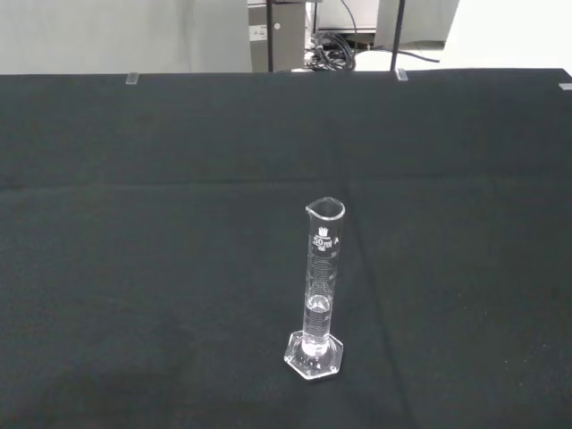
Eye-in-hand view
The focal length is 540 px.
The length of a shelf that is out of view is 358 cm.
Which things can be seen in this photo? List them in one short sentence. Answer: A glass graduated cylinder, a dark cloth with pieces of tape at its far edge, and some coiled cables in the background are in view.
Estimate depth: the cylinder at (321, 290). I need it in inches. A rough figure will do. Just the number. Answer: 19
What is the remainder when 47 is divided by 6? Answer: The remainder is 5
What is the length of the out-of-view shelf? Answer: The out-of-view shelf is 358 cm long.
What's the z-distance of point (123, 231) from the camera? I need it in inches. A rough figure will do. Just the number. Answer: 27
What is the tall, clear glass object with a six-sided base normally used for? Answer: It is normally used for measuring the volume of liquids.
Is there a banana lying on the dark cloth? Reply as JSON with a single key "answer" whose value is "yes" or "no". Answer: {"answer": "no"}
